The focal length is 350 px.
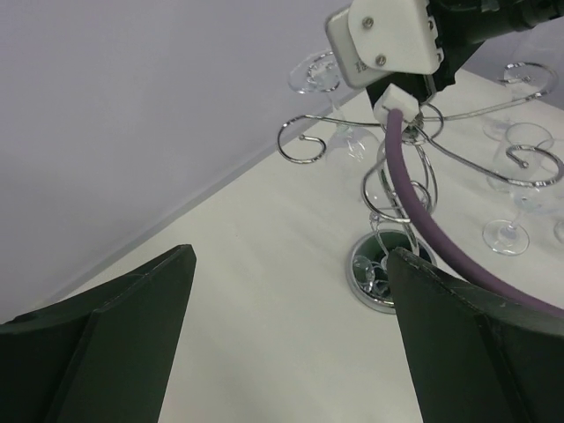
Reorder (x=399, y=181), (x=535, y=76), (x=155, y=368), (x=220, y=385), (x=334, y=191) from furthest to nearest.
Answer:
(x=535, y=76) > (x=334, y=191) > (x=220, y=385) > (x=399, y=181) > (x=155, y=368)

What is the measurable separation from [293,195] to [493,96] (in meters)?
0.513

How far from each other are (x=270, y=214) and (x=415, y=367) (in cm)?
57.2

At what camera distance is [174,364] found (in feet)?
1.772

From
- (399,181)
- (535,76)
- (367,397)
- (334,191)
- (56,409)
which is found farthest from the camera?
(535,76)

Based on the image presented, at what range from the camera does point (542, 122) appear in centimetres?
70.8

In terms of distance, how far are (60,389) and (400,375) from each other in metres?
0.505

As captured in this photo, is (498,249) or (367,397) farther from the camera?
(498,249)

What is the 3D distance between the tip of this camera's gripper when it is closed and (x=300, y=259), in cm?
47.0

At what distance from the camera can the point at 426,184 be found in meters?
0.658

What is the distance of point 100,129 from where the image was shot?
54.6 centimetres

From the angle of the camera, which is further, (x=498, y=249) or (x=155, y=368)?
(x=498, y=249)

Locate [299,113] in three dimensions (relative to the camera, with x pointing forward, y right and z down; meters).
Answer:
(0.810, 0.030, -0.232)

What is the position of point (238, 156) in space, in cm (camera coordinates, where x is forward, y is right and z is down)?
(76.7, -10.7, -12.4)

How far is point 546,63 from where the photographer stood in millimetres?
752

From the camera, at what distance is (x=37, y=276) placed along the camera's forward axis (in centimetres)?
62.3

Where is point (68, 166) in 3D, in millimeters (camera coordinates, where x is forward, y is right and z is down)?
(546, -349, -74)

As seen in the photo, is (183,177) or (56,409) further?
(183,177)

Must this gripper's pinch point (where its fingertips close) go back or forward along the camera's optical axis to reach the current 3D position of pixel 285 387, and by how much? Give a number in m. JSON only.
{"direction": "forward", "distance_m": 0.348}

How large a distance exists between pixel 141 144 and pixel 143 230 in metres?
0.193

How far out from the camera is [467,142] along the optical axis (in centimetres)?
70.8

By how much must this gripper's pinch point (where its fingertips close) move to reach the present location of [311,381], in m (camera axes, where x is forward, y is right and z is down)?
(0.348, 0.035, 0.226)

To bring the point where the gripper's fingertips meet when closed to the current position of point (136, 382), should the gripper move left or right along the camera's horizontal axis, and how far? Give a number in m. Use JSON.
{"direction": "left", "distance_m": 0.044}

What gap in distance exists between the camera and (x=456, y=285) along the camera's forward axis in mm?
98

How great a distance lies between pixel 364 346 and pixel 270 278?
18.8cm

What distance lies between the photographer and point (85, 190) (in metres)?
0.588

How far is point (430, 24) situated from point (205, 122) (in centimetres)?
51.9
